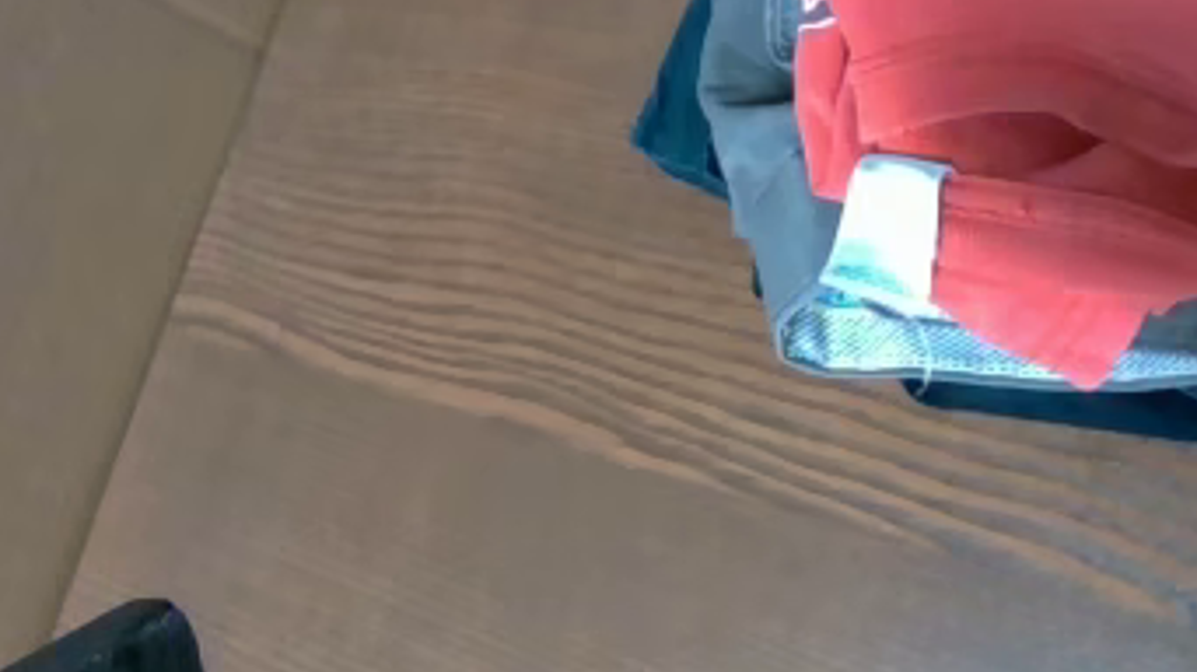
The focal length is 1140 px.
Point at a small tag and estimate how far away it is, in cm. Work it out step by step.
Position in the image: (887, 232)
Edge pixels: (883, 305), (890, 158)
Size in pixels = √((890 − 883)² + (305 − 158)²) = 147 px
Actual size ≈ 3.6 cm
Depth = focal length × actual size / size in pixels = 1140 × 3.6 / 147 = 27.9 cm
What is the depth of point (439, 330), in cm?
47.7
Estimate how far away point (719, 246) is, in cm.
43.9
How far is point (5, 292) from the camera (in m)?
0.47
